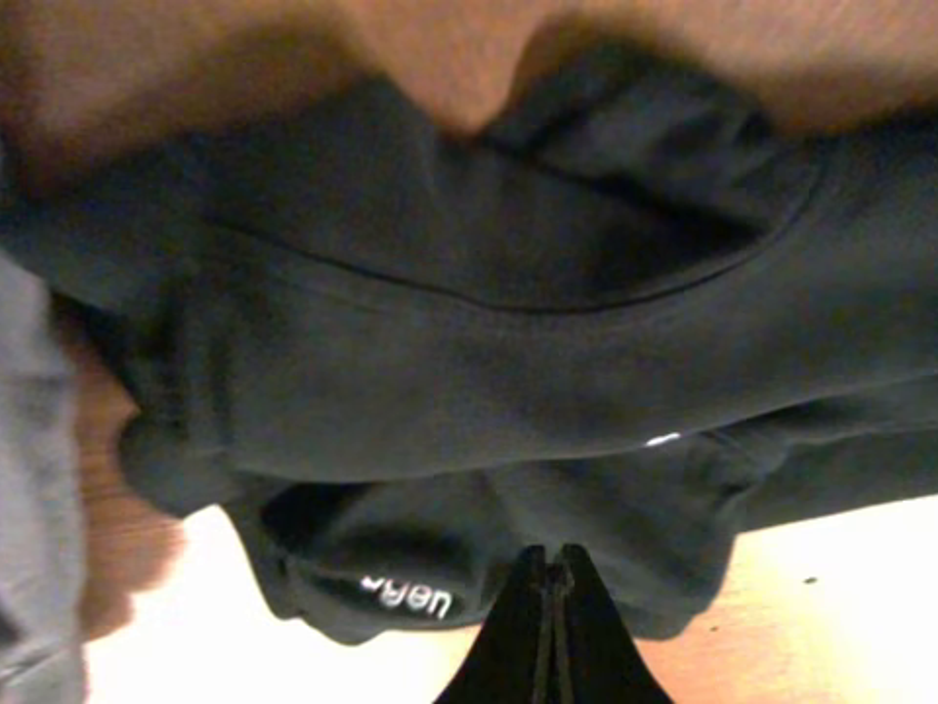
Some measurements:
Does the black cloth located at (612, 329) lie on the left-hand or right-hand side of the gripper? right
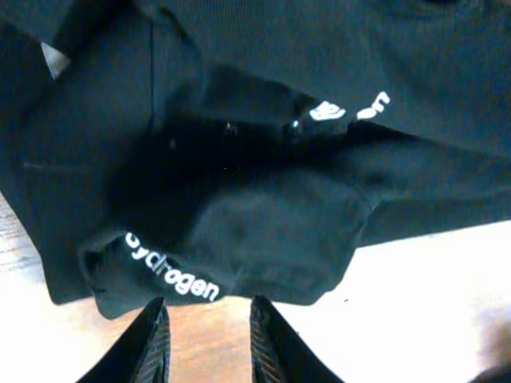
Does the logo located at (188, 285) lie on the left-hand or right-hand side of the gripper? left
